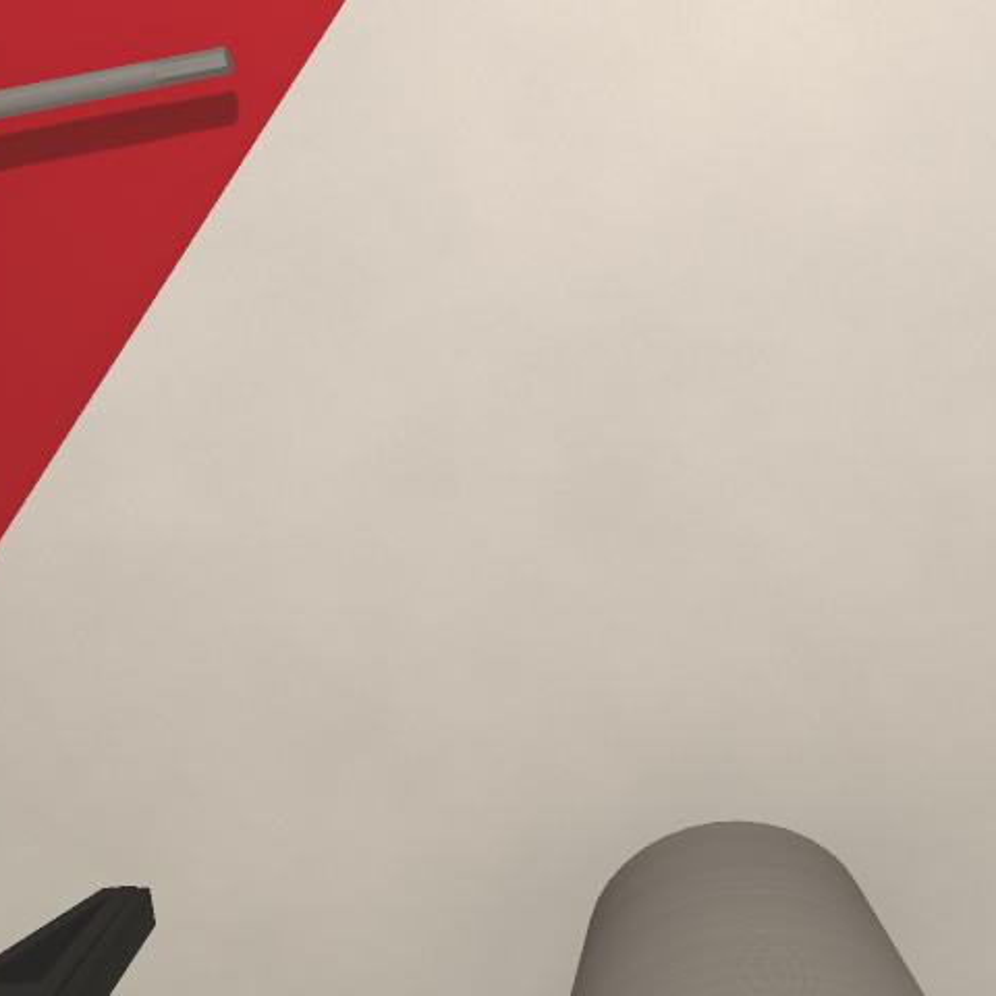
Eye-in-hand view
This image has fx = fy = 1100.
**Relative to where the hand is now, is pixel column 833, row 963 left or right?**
right

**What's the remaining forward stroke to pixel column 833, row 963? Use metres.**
0.029 m

